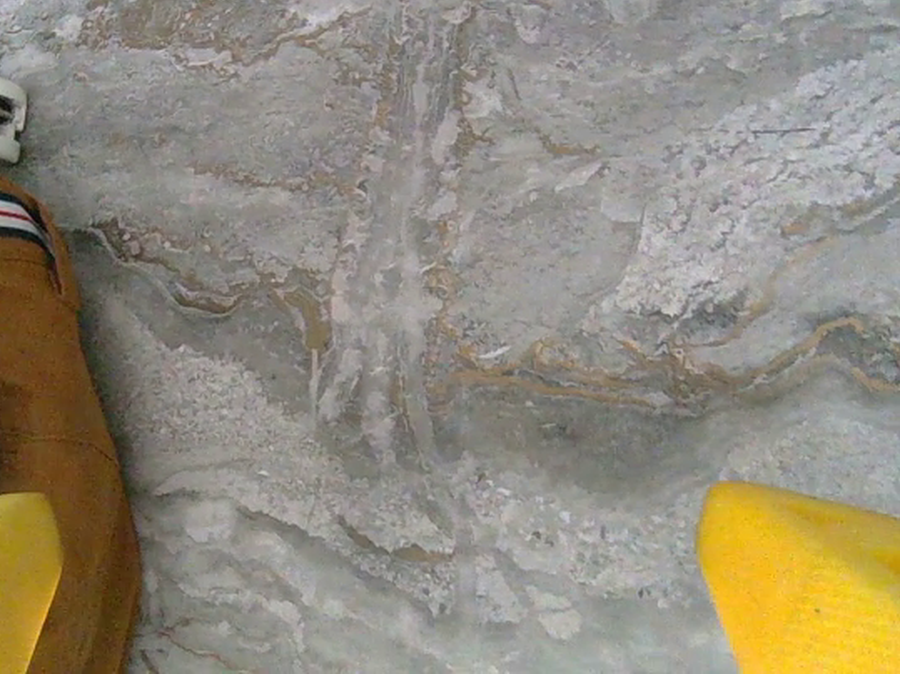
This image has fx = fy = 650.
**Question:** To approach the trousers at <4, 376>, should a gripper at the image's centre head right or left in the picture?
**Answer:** Left.

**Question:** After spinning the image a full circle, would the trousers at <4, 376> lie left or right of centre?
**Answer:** Left.

